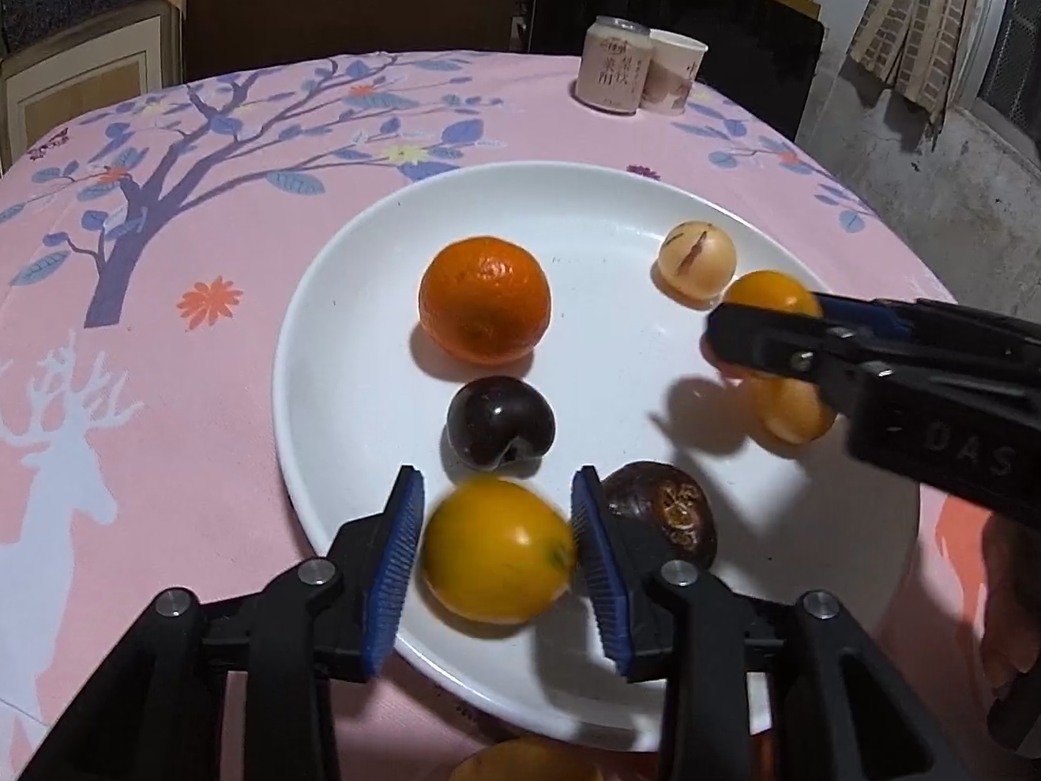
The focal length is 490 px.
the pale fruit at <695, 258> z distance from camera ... 20.9 centimeters
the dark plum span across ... 3.3 centimeters
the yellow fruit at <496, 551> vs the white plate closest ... The yellow fruit
